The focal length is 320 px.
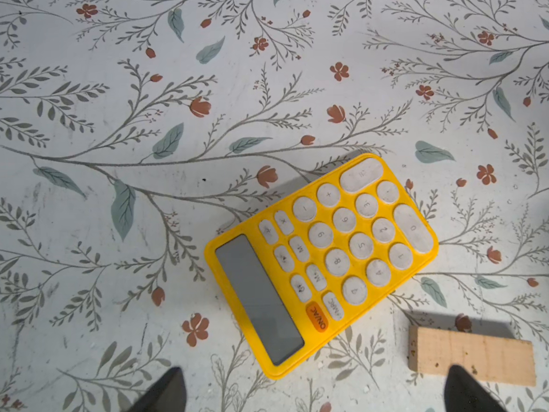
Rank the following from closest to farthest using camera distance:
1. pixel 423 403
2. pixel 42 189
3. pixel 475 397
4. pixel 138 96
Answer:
pixel 475 397
pixel 423 403
pixel 42 189
pixel 138 96

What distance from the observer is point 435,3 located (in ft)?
0.934

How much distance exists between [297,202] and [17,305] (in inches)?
7.09

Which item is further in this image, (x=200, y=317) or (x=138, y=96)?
(x=138, y=96)

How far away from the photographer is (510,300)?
20.3 centimetres

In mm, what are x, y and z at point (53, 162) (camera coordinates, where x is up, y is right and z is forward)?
(28, -151, 243)

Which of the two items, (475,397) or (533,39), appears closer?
(475,397)

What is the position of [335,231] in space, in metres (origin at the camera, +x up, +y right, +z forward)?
(-0.016, 0.042, 0.207)

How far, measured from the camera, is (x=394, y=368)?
194 mm

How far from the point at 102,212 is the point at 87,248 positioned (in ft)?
0.077

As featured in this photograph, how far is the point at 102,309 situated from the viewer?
0.693 feet

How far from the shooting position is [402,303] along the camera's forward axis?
0.673 feet

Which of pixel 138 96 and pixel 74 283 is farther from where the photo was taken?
pixel 138 96

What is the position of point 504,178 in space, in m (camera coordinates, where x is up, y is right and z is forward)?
(0.021, 0.183, 0.230)

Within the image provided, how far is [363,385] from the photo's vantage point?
0.629ft

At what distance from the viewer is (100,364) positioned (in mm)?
202

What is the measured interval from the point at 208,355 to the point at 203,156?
0.127m

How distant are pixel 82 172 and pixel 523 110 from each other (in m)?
0.351

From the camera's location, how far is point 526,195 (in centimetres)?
22.5

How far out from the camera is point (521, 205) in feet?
0.730

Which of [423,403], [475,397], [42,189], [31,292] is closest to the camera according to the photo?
[475,397]

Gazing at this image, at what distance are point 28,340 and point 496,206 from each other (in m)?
0.322

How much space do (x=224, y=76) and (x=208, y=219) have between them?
0.367ft
